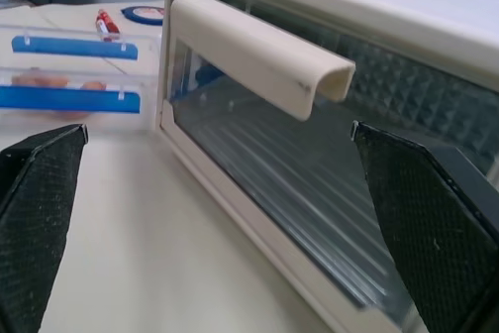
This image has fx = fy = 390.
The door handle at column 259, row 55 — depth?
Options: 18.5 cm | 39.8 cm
18.5 cm
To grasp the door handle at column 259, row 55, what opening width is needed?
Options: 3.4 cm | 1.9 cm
3.4 cm
